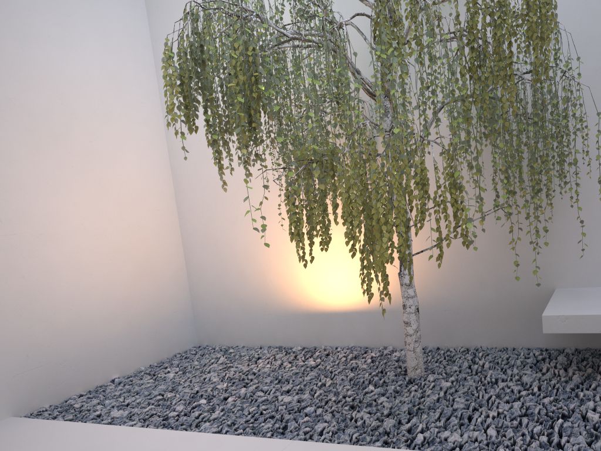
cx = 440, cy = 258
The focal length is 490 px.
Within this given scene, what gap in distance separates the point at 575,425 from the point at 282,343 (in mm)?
2695

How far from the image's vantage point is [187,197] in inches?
167

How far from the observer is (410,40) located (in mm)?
2059

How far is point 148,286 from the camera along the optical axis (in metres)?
4.02

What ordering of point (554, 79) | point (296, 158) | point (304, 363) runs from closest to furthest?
point (296, 158)
point (554, 79)
point (304, 363)

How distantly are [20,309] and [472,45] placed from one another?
322 cm

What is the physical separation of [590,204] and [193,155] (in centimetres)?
325

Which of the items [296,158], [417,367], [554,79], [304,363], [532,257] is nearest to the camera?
[296,158]

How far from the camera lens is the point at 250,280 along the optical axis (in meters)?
4.16

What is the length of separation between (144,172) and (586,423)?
3858mm

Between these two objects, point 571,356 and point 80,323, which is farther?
point 80,323

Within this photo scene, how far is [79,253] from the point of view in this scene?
3518mm

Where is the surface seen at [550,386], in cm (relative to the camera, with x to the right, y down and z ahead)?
(63, 71, 275)

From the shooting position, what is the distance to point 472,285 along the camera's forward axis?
352 centimetres

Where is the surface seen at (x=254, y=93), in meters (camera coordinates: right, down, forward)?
(-0.79, -0.69, 2.07)

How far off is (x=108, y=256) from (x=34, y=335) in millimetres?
732

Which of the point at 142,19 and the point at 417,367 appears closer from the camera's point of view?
the point at 417,367

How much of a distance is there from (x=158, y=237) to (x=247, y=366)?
4.65 feet

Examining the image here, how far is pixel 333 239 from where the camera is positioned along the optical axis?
3.84 metres

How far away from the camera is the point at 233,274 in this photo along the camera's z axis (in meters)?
4.21

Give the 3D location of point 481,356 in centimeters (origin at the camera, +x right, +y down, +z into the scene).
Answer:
(30, 67, 340)

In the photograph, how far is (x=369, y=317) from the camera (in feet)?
12.6

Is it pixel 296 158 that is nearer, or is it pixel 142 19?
pixel 296 158
